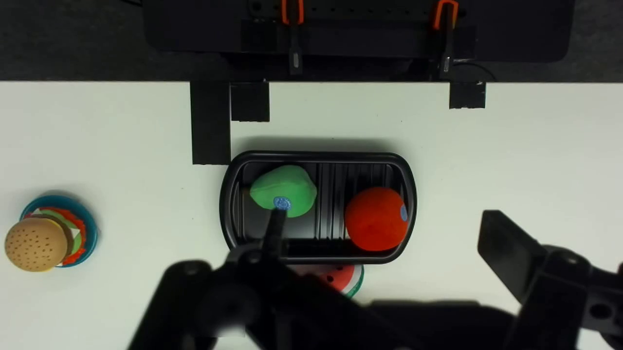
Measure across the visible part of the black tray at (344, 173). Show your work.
True size ≈ 15.2 cm
Opposite edges: (317, 263), (318, 152)
Apparent size = √((318 - 317)² + (263 - 152)²) = 111 px
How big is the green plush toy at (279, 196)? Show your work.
True size ≈ 7.2 cm
Opposite edges: (262, 207), (309, 178)
Apparent size = √((309 - 262)² + (207 - 178)²) = 55 px
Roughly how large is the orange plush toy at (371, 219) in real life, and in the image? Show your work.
True size ≈ 7.7 cm
Opposite edges: (345, 225), (407, 213)
Apparent size = √((407 - 345)² + (225 - 213)²) = 63 px
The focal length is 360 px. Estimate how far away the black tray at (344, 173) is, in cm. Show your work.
Depth = focal length · true size / apparent size = 360 · 15.2 / 111 = 49.3 cm
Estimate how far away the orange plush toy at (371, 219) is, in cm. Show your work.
Depth = focal length · true size / apparent size = 360 · 7.7 / 63 = 44.0 cm
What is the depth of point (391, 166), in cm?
47.3
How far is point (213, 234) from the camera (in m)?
0.498
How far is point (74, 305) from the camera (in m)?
0.503
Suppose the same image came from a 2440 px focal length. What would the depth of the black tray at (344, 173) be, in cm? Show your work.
Depth = focal length · true size / apparent size = 2440 · 15.2 / 111 = 334.1 cm
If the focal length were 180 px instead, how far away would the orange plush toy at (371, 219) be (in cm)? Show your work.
Depth = focal length · true size / apparent size = 180 · 7.7 / 63 = 22.0 cm
